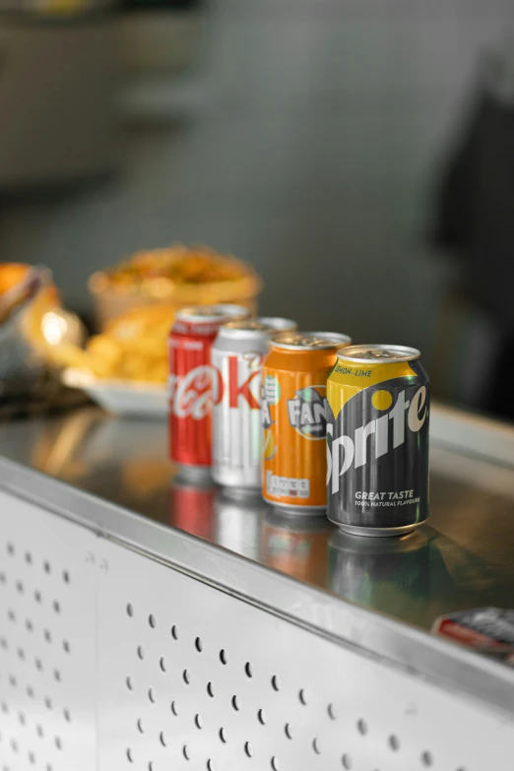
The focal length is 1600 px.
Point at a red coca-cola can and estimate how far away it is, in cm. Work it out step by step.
Location: (194, 383)
Edges: (186, 472), (202, 306)
Size in pixels = sqrt((202 - 186)^2 + (472 - 306)^2) = 167 px
Actual size: about 12.1 cm
Distance = focal length * actual size / size in pixels = 1600 * 12.1 / 167 = 115.9 cm
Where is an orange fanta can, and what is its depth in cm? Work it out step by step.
Location: (297, 417)
Edges: (291, 507), (303, 332)
Size in pixels = sqrt((303 - 291)^2 + (507 - 332)^2) = 175 px
Actual size: about 11.7 cm
Distance = focal length * actual size / size in pixels = 1600 * 11.7 / 175 = 107.0 cm
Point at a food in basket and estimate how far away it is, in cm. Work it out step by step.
Location: (173, 282)
Edges: (91, 288), (256, 274)
Size in pixels = sqrt((256 - 91)^2 + (288 - 274)^2) = 166 px
Actual size: about 16.6 cm
Distance = focal length * actual size / size in pixels = 1600 * 16.6 / 166 = 160.0 cm
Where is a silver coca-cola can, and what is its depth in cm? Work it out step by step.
Location: (240, 400)
Edges: (232, 486), (248, 321)
Size in pixels = sqrt((248 - 232)^2 + (486 - 321)^2) = 166 px
Actual size: about 11.6 cm
Distance = focal length * actual size / size in pixels = 1600 * 11.6 / 166 = 111.8 cm
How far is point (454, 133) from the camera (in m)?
1.939
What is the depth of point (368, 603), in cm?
95.8
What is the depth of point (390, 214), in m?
2.061
